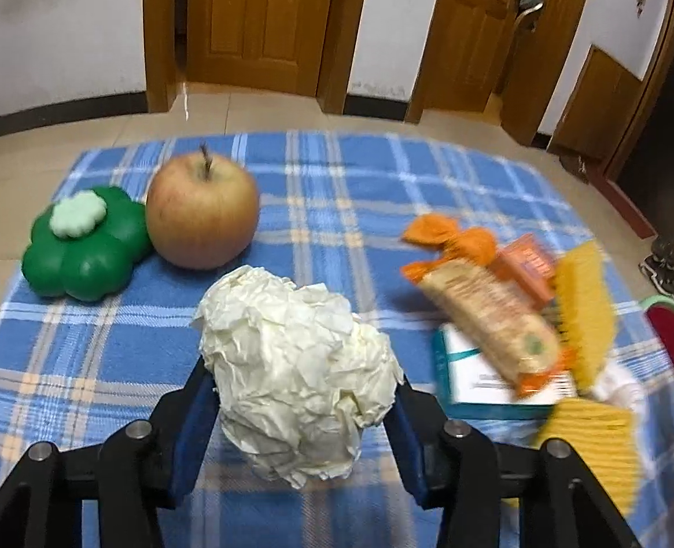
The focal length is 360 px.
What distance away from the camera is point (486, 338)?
16.9cm

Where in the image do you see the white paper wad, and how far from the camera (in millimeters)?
[301, 379], 83 millimeters

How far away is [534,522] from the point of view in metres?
0.052

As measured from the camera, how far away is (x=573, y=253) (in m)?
0.180

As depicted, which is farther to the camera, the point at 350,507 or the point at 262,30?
the point at 262,30

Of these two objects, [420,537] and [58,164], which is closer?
[420,537]

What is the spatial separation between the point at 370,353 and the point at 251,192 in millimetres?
131

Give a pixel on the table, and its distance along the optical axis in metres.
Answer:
[87,361], 0.147 metres

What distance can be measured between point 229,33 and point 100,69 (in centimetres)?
72.2

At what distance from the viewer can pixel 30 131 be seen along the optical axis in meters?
1.249

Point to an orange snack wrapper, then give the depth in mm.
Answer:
(481, 304), 175 mm

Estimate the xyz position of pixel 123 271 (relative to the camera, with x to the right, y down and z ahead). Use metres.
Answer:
(-0.121, -0.001, 0.176)

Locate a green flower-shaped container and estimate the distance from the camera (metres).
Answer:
(87, 246), 0.165 metres

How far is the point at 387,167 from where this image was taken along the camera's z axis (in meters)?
0.316

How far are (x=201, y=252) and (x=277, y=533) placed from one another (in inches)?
5.65

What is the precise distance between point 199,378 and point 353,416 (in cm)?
4.3

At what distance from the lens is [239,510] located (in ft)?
0.401

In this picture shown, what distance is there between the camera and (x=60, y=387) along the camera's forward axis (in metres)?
0.132

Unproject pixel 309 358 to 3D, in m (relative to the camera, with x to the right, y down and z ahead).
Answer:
(-0.007, 0.021, 0.086)

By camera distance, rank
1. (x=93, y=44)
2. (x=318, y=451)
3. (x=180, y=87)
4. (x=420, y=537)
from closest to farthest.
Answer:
1. (x=318, y=451)
2. (x=420, y=537)
3. (x=93, y=44)
4. (x=180, y=87)

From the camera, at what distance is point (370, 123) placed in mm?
1703
